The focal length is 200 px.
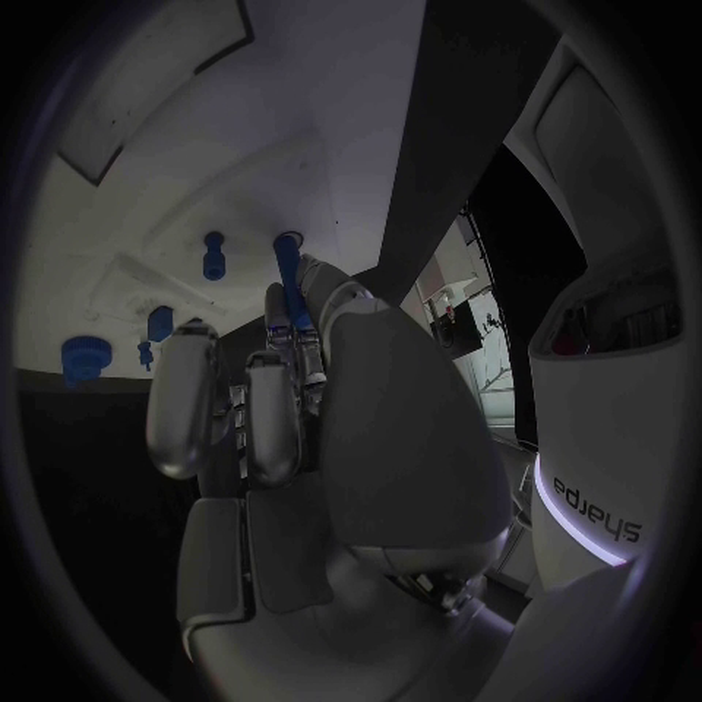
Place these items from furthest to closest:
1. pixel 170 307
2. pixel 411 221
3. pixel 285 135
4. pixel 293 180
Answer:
pixel 411 221 > pixel 170 307 > pixel 293 180 > pixel 285 135

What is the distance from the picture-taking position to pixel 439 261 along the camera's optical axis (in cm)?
135.5

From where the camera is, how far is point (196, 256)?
0.097m

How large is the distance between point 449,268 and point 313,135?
63.45 inches

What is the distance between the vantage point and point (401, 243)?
205 mm

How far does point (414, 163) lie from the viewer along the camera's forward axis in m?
0.104

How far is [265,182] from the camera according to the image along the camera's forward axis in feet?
0.259

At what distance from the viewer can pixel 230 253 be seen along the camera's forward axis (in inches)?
4.38

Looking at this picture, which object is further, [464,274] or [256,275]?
[464,274]

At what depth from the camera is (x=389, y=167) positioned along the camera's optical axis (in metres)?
0.103

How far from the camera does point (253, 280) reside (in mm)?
152

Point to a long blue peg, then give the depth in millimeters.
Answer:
(291, 278), 129 millimeters

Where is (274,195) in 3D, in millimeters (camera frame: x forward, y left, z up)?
(88, 38, 66)

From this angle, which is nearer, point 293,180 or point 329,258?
point 293,180

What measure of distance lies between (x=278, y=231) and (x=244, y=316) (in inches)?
4.88

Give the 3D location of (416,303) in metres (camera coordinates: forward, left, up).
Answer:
(1.533, -0.570, 0.309)

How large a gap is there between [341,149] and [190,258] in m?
0.102

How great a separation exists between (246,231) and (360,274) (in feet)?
0.530
